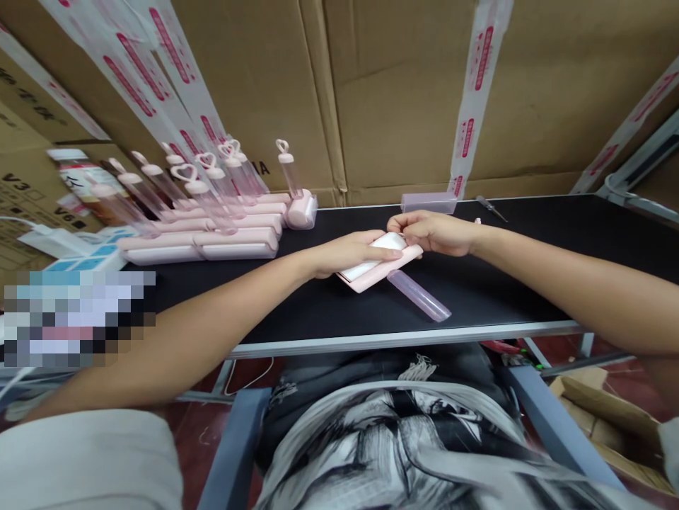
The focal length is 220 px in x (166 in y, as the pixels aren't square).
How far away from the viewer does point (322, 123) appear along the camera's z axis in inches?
15.31

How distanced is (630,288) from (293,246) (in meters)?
0.488

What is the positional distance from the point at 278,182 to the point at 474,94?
40.0 cm

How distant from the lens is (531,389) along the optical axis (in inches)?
14.03

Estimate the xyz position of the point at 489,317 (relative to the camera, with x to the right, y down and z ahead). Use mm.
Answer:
(203, 111, 285)

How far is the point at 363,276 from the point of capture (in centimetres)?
28.8

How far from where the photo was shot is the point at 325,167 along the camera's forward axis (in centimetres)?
45.3

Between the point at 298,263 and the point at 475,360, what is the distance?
17.82 inches

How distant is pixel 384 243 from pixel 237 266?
0.916ft

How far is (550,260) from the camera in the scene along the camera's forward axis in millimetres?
221

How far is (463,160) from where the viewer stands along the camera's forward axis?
1.432ft

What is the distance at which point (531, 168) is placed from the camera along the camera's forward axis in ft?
1.484

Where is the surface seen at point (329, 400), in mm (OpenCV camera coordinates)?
(-15, 316, 375)

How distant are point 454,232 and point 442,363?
0.353m

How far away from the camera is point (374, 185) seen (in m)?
0.487

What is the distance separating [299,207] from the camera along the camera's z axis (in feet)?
1.404

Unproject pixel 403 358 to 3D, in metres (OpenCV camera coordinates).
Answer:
(0.127, 0.268, 0.433)

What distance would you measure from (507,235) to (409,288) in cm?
13.9
